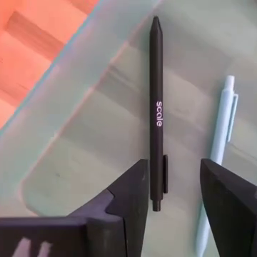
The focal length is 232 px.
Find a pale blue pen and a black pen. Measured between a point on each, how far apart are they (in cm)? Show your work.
Pale blue pen: at (219, 143), depth ≈ 18.1 cm
Black pen: at (156, 107), depth ≈ 17.4 cm
Difference in the image plane ≈ 5.6 cm
Depth difference = 18.1 − 17.4 = 0.7 cm
Straight-line distance = √(difference in the image plane² + depth difference²) = √(5.6² + 0.7²) = 5.6 cm
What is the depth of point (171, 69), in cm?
18.2
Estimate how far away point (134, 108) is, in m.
0.181
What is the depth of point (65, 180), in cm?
17.8
